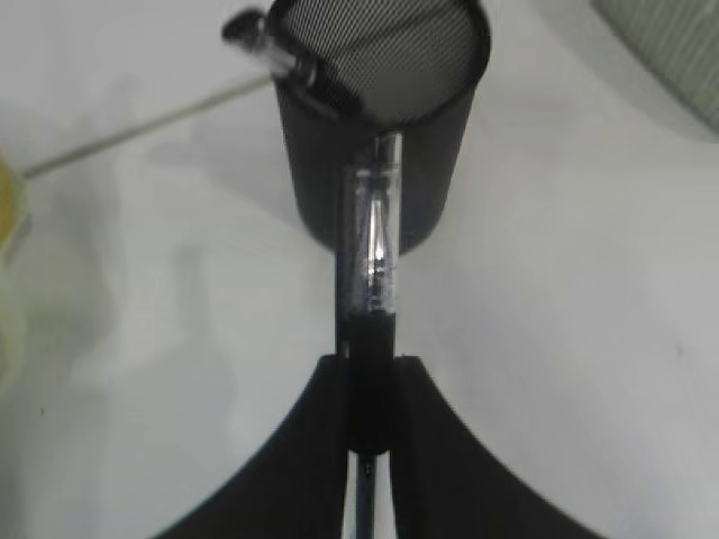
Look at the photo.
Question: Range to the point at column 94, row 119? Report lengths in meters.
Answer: Around 0.313 m.

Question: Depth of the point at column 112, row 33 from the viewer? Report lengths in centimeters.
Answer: Around 34.0 cm.

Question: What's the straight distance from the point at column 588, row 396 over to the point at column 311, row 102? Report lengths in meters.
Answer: Around 0.176 m.

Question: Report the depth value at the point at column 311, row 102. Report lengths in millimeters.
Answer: Around 191 mm.

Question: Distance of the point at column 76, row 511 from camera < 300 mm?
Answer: Yep.

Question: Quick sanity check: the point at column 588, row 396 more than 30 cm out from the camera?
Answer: Nope.

